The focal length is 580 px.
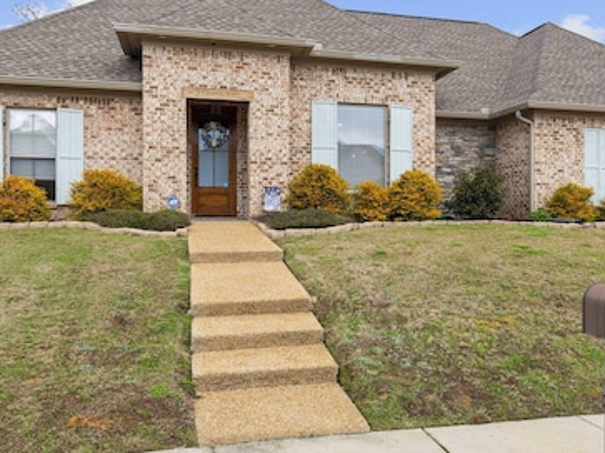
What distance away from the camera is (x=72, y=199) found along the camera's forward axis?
1287 centimetres

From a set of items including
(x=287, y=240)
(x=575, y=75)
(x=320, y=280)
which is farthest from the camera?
(x=575, y=75)

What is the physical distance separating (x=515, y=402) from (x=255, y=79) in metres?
9.43

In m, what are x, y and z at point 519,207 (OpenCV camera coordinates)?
(5.64, -0.50, 14.43)

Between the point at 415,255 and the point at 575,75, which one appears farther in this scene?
the point at 575,75

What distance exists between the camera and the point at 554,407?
15.3ft

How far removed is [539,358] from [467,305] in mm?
1332

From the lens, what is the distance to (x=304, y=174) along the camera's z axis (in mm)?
12519

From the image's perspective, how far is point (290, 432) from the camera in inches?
171

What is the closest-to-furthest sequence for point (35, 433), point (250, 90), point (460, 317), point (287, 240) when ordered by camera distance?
point (35, 433) → point (460, 317) → point (287, 240) → point (250, 90)

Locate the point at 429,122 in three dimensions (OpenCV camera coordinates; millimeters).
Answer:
(3081, -2524, 13609)

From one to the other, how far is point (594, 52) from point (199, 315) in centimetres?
1552

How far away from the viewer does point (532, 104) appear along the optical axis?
530 inches

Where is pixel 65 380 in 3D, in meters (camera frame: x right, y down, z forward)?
(-1.94, 1.28, 5.06)

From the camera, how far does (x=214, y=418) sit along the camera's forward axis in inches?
180

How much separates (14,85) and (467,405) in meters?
11.8

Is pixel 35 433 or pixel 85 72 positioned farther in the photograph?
pixel 85 72

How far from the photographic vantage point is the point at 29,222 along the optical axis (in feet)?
39.5

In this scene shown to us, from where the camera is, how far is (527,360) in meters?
5.38

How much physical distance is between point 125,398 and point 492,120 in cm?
1295

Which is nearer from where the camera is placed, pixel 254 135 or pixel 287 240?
pixel 287 240

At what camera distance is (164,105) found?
12.2 metres

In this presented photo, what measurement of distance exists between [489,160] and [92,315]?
11830 mm
